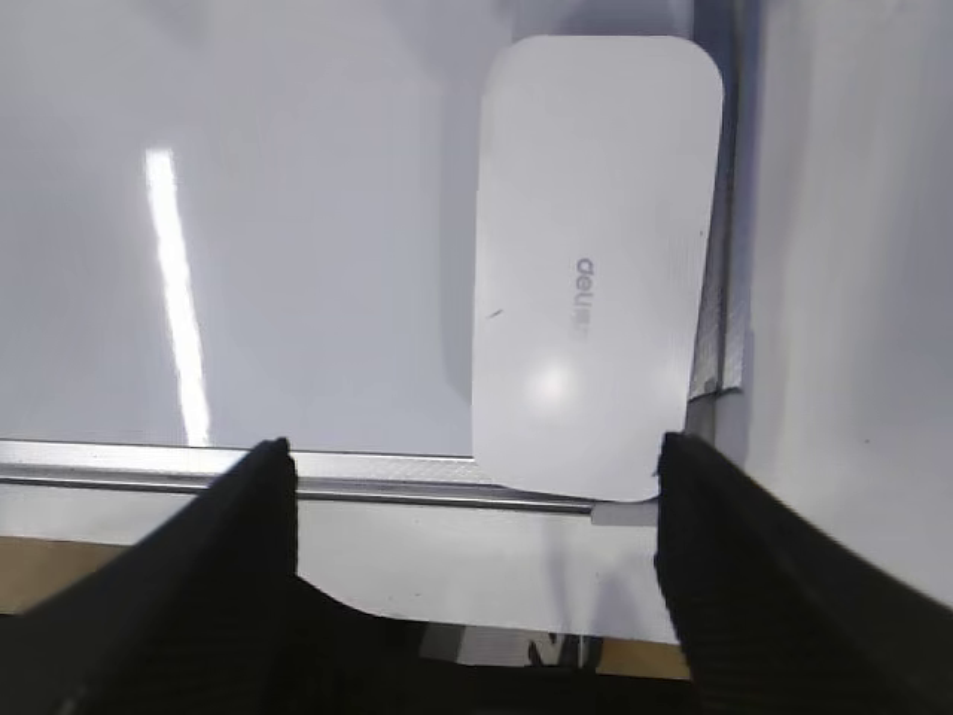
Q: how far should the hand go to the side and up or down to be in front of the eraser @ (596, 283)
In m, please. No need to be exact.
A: Needs 0.04 m to the right and 0.00 m up to point at the eraser @ (596, 283).
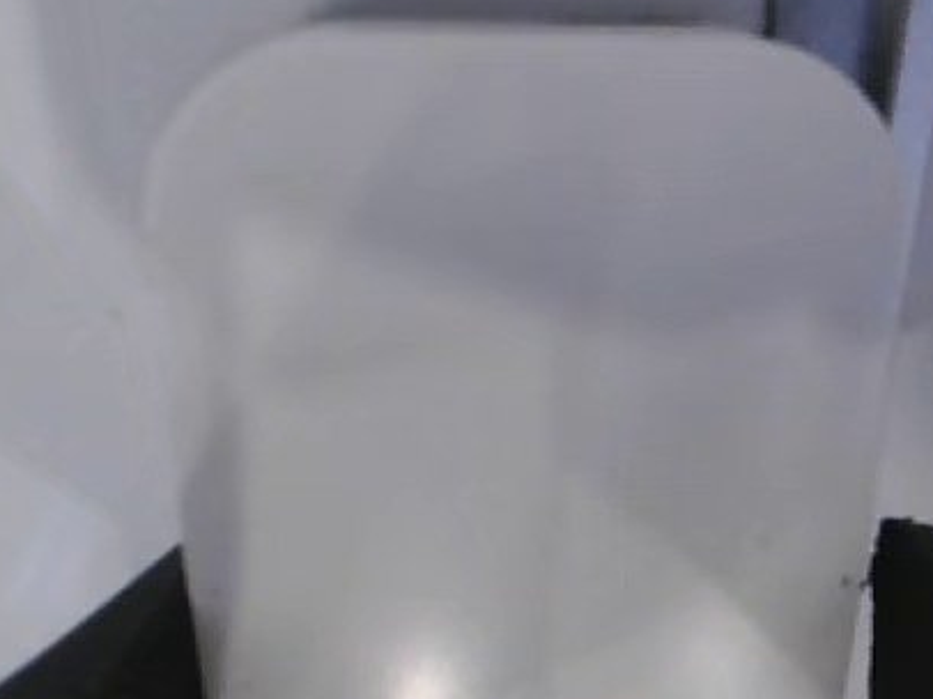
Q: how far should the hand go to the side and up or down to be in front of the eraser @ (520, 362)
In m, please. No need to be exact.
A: Needs 0.00 m to the left and 0.03 m up to point at the eraser @ (520, 362).
